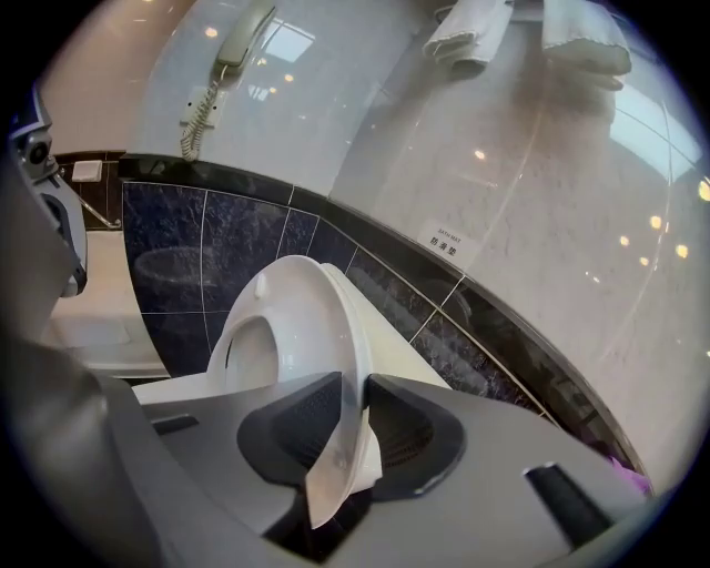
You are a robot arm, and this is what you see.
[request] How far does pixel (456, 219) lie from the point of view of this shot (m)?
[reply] 0.230 m.
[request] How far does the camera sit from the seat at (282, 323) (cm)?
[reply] I'd estimate 14.6 cm.
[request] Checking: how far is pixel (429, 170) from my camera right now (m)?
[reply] I'd say 0.255 m.
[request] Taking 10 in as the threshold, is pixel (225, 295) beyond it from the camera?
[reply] Yes
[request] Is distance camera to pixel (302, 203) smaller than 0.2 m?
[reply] No
